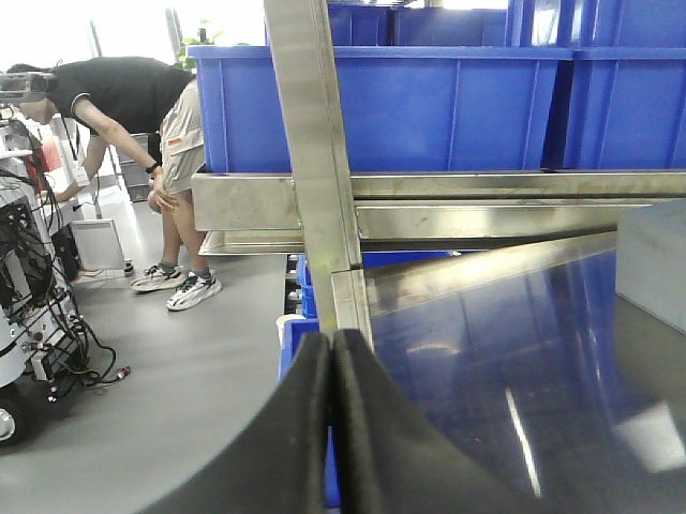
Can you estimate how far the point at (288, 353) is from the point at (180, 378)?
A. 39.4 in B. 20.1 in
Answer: A
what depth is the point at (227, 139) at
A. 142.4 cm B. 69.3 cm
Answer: B
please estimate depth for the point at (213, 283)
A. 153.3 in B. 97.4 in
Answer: B
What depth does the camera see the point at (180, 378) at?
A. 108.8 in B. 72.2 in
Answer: B
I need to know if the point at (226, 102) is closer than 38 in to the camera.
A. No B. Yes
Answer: B
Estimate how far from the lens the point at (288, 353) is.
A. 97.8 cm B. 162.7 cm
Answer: A
